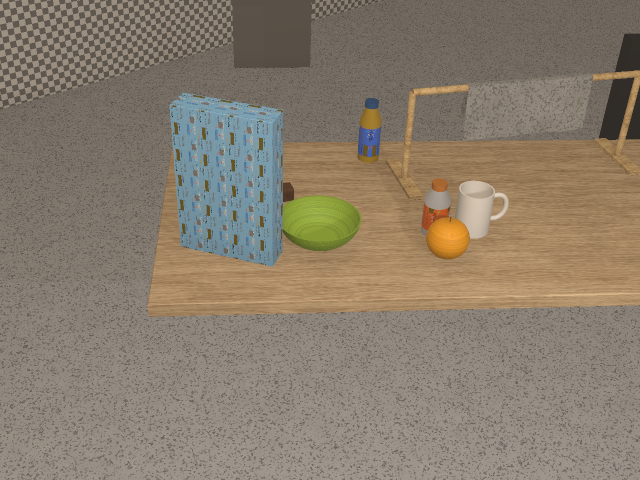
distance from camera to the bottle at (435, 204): 1.61 meters.
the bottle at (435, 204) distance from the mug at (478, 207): 0.08 meters.
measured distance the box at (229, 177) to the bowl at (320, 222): 0.26 meters.
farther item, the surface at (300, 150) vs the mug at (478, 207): The surface at (300, 150).
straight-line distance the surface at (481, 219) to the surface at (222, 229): 0.50 meters.
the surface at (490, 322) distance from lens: 2.70 meters.
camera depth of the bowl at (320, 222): 1.68 meters.
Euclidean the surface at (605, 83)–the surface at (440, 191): 3.03 meters.
